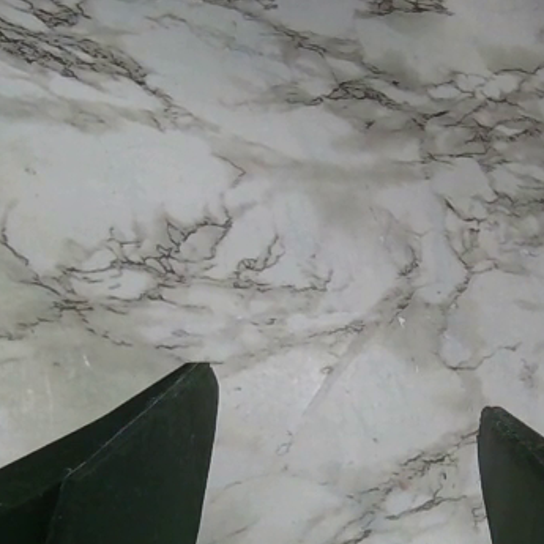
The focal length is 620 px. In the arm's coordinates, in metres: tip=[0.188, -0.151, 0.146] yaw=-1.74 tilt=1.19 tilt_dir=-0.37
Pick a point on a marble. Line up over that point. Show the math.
Marble: pixel (387, 188)
Spot straight below the gripper: (210, 463)
Gap right in the picture ≈ 0.086 m
Gap up in the picture ≈ 0.152 m
Picture right, in the arm's axes = (cos(yaw), sin(yaw)) = (cos(-1.74), sin(-1.74)) = (-0.168, -0.986)
Picture up, in the arm's axes = (-sin(yaw), cos(yaw)) = (0.986, -0.168)
Move = gap right × picture right + gap up × picture up = 0.086 × (-0.168, -0.986) + 0.152 × (0.986, -0.168) = (0.135, -0.110) m
Target = tip + move = (0.188, -0.151) + (0.135, -0.110) = (0.323, -0.261) m
Length of the move = √(0.135² + (-0.110)²) = 0.174 m
Lined up already (within 0.02 m)? 0.174 ≥ 0.02, so no
